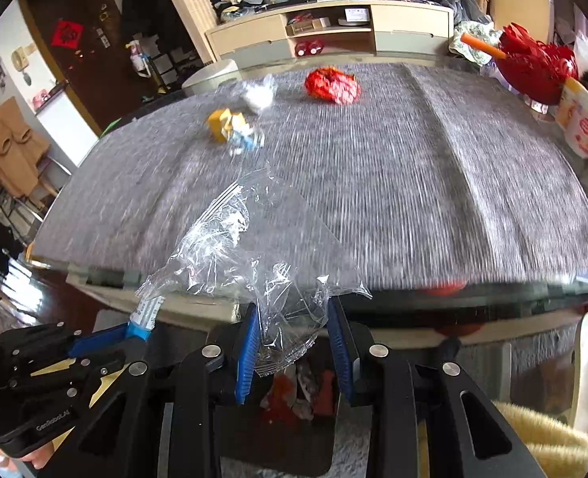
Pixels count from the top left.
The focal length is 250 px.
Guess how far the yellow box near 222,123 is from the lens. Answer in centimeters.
25.8 centimeters
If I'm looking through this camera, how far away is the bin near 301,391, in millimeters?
426 millimeters
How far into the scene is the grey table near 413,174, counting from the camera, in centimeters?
19.3 centimeters
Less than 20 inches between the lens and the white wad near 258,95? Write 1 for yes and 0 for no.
1
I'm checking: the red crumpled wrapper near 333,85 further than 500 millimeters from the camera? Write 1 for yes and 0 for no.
0
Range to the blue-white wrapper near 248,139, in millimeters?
267 millimeters
